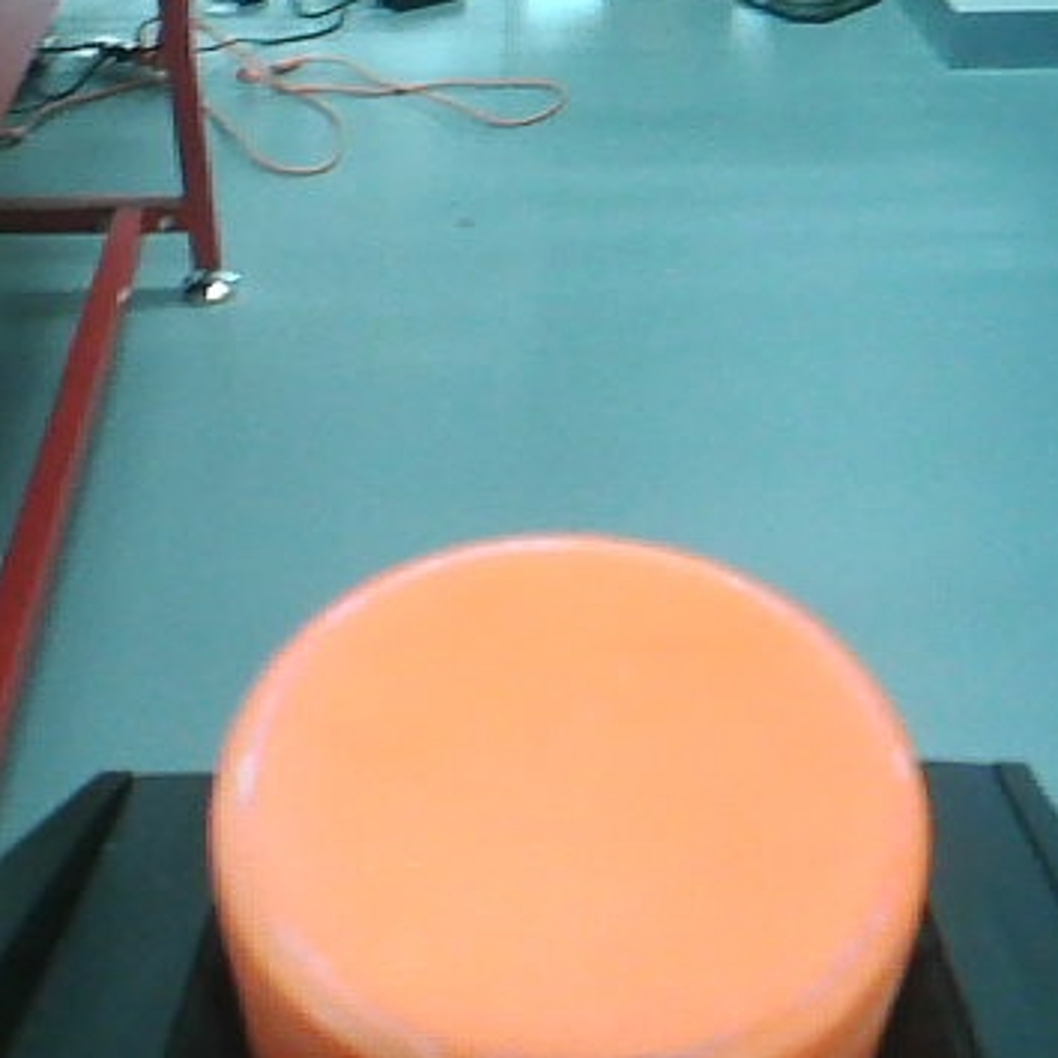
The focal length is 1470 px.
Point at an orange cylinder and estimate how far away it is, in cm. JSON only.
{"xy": [572, 898], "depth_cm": 9.0}
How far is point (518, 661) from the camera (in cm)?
10.4
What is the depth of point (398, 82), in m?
2.594
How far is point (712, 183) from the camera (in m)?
2.349
